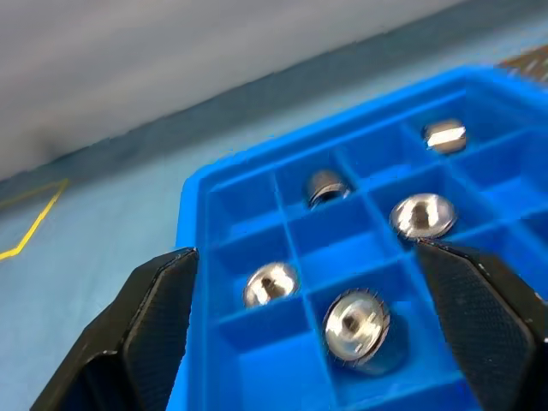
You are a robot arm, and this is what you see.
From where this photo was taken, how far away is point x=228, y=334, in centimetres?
Roughly 19.1 cm.
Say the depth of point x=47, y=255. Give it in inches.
16.2 in.
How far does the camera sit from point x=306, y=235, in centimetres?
Roughly 23.5 cm from the viewpoint.
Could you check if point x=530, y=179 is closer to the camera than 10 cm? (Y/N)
N.
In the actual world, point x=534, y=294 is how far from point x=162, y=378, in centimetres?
About 7.9 cm apart.
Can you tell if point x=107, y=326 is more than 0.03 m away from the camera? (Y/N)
Y.
